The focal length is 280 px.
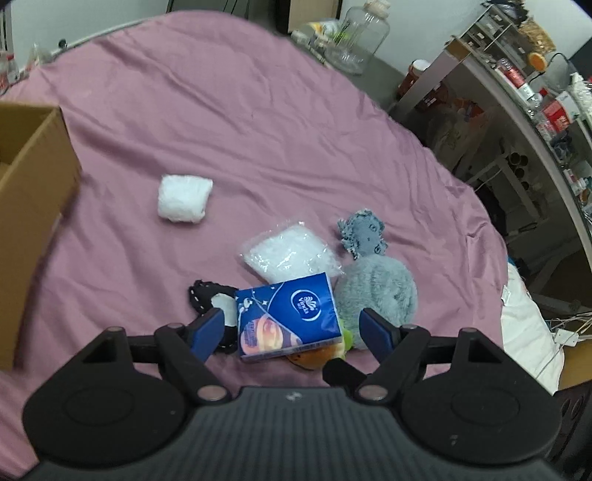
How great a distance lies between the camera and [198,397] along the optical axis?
0.057m

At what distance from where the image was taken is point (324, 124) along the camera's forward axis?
0.381 meters

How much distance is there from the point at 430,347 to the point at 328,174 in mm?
278

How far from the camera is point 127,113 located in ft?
0.851

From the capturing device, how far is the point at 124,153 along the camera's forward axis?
23.1 cm

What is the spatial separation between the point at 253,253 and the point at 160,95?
253 millimetres

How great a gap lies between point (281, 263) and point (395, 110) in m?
0.640

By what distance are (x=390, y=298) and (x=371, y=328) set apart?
10.2 centimetres

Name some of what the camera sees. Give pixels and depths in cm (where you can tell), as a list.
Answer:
- open cardboard box (33,207)
- pink sheet (229,122): 31.0 cm
- blue tissue pack (289,318): 17.9 cm
- grey fluffy plush (377,292): 20.9 cm
- glass jar (357,37)
- blue-grey cloth (365,232): 28.6 cm

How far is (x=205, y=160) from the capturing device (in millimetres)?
266

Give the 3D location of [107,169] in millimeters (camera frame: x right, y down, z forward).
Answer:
(-186, -78, 223)

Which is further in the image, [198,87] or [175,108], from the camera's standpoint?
[198,87]

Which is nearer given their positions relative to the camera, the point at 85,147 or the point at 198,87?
the point at 85,147

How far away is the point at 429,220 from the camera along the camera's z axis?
1.265 feet

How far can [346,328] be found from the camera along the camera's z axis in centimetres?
20.6

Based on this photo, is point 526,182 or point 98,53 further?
point 526,182

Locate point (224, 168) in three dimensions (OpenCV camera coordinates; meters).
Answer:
(-0.070, -0.079, 0.267)

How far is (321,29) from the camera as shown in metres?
0.597
